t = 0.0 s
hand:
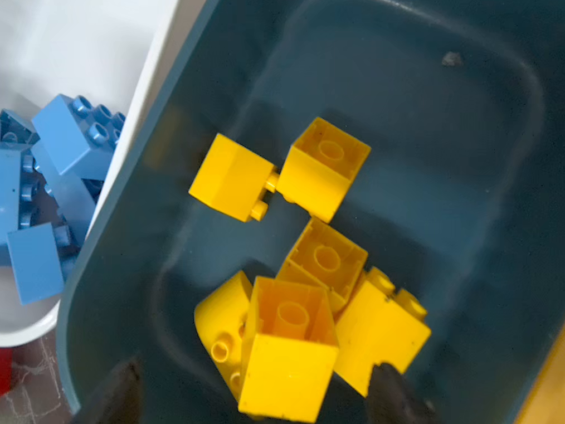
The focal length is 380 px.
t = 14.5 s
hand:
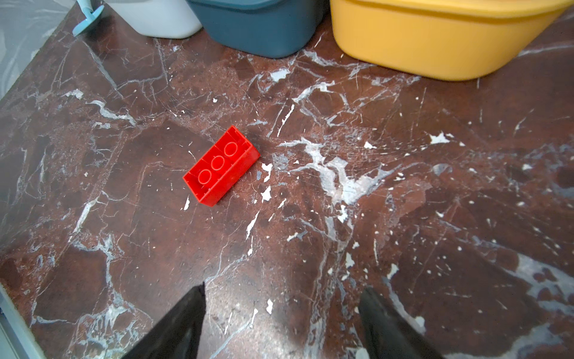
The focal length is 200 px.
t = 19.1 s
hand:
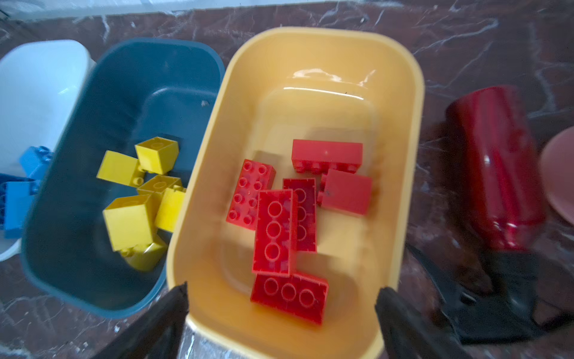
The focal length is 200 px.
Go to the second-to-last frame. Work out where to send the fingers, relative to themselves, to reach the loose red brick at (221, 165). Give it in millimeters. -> Left: 50 mm, up: 17 mm, forward: 108 mm
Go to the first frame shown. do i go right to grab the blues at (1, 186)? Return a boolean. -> False
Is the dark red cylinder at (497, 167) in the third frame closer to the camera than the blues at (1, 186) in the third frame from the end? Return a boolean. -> True
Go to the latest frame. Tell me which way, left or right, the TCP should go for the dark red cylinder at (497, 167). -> Right
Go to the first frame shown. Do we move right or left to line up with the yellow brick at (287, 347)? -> Right
